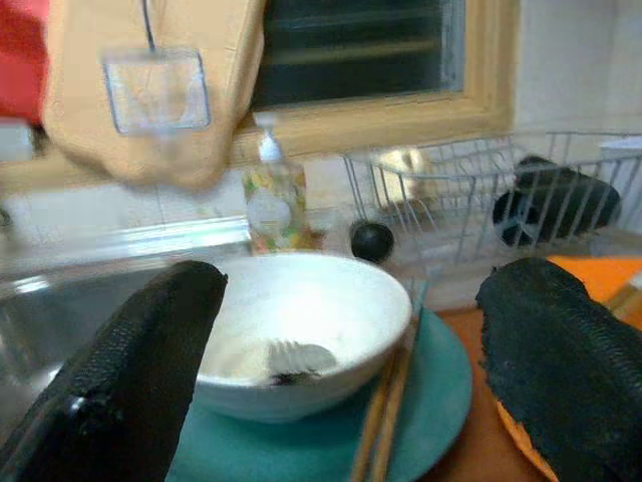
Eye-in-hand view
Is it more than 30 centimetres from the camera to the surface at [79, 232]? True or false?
true
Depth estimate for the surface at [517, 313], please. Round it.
8 centimetres
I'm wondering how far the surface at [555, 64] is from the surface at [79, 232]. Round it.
80 centimetres
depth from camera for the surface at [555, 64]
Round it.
64 centimetres
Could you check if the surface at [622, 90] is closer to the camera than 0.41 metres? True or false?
false
